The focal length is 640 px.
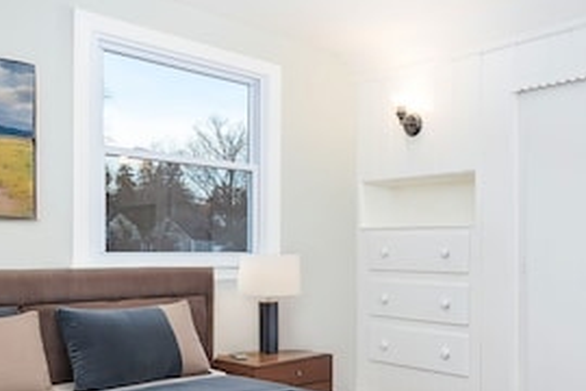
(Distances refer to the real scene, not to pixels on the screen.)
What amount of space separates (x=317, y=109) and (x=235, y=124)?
576mm

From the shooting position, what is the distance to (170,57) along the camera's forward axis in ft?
12.7

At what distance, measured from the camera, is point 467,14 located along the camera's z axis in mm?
3589

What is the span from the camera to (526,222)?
348cm

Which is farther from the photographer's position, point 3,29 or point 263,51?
point 263,51

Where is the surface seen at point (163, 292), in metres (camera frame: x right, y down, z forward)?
(-0.62, 0.51, 3.49)

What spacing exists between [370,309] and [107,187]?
1.78 m

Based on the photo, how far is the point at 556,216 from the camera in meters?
3.31

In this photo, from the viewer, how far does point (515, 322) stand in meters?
3.45

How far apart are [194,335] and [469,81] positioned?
7.04 feet

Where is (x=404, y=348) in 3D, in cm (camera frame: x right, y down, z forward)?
(73, 100, 407)

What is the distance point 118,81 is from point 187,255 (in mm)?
965

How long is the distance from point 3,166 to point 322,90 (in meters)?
1.94

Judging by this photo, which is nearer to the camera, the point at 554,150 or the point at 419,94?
the point at 554,150

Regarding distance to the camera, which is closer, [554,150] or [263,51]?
[554,150]

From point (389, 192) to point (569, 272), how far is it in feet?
5.31

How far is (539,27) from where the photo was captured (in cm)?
346

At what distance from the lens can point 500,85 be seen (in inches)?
144

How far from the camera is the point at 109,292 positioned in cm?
333

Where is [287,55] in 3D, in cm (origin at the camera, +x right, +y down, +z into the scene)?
(1, -86, 426)

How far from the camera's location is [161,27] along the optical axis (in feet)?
12.4
